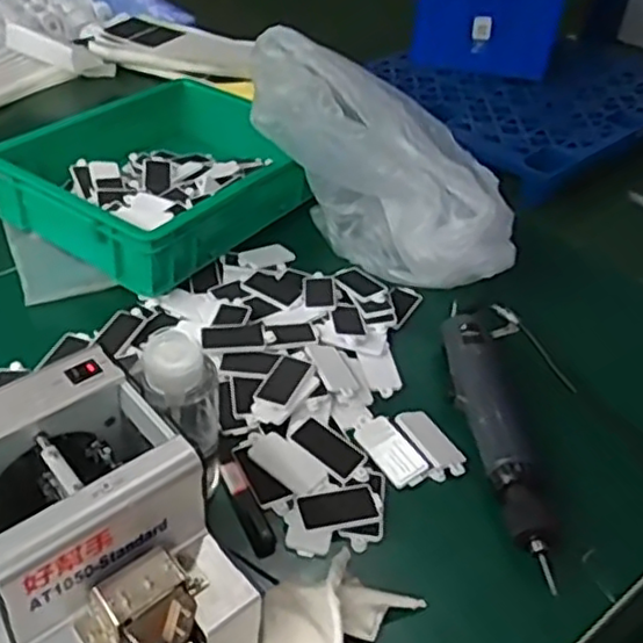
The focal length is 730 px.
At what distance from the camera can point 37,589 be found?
1.212 ft

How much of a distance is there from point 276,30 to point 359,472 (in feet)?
1.413

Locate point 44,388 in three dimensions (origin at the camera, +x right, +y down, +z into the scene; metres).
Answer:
(-0.170, 0.041, 0.440)

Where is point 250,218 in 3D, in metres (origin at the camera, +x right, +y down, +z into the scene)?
(-0.081, -0.117, 0.819)

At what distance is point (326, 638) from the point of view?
1.545 ft

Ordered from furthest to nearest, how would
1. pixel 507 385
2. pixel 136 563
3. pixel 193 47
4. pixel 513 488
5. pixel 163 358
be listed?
pixel 193 47 → pixel 507 385 → pixel 513 488 → pixel 163 358 → pixel 136 563

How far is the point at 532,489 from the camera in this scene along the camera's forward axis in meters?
0.572

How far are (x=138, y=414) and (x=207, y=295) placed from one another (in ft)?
0.962

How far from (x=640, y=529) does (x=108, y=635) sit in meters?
0.400

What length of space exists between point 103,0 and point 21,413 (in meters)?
1.417

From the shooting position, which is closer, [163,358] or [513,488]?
[163,358]

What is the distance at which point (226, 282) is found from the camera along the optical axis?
762mm

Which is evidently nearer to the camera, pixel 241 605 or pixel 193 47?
pixel 241 605

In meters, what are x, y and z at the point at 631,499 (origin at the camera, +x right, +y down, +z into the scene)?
(0.240, 0.138, 0.608)

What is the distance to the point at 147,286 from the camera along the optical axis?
0.714 m

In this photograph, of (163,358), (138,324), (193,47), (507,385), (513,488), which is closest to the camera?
(163,358)

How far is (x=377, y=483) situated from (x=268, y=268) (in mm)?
284

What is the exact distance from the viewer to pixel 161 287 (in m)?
0.724

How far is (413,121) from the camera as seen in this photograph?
73.7 cm

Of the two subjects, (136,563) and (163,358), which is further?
(163,358)

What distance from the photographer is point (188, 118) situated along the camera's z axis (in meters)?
0.975

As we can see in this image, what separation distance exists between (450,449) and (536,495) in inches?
2.88

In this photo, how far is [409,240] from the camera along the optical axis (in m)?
0.715
